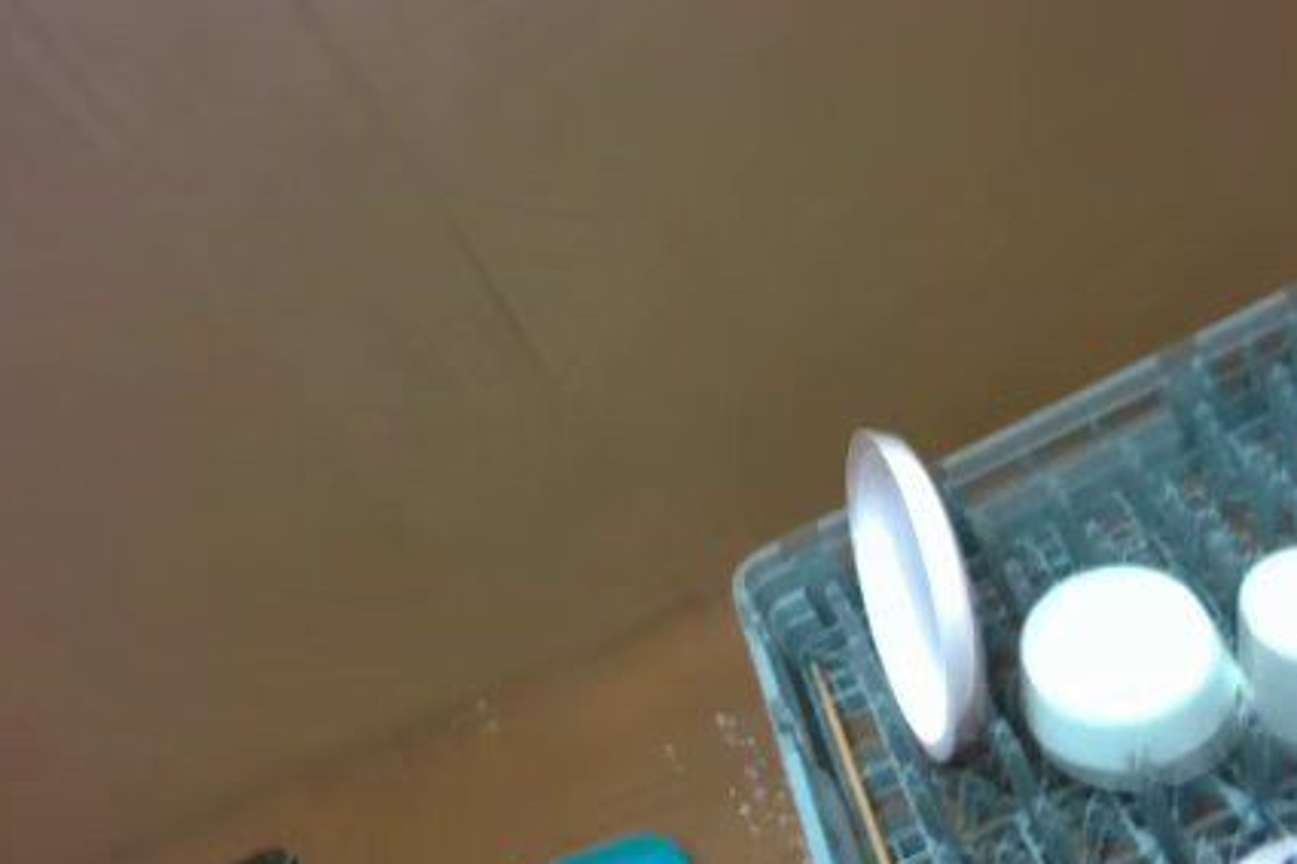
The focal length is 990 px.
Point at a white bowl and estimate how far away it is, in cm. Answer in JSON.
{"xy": [1121, 654], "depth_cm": 51.1}
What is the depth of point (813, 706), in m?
0.679
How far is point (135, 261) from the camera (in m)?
0.599
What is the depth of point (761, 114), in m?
0.598
